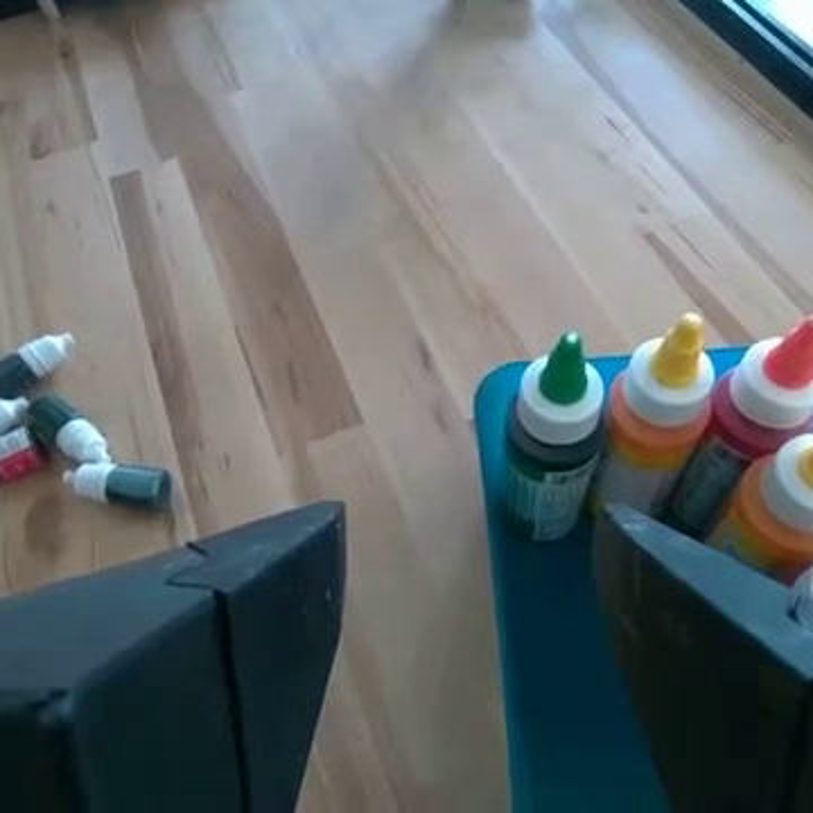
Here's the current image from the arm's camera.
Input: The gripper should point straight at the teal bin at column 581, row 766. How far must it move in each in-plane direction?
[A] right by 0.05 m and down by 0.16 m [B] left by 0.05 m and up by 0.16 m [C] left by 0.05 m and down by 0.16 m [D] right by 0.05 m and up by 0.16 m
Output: [A] right by 0.05 m and down by 0.16 m
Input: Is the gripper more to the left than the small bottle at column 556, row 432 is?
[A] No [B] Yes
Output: [B] Yes
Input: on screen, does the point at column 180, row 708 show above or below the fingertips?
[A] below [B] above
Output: [A] below
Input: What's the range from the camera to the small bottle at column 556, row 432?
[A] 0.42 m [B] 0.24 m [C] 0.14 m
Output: [B] 0.24 m
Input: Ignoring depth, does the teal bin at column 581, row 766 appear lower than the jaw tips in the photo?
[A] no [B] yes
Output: [B] yes
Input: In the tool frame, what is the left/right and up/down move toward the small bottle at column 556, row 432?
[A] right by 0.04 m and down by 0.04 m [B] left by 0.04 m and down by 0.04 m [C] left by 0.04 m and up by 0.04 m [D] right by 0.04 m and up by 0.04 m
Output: [A] right by 0.04 m and down by 0.04 m
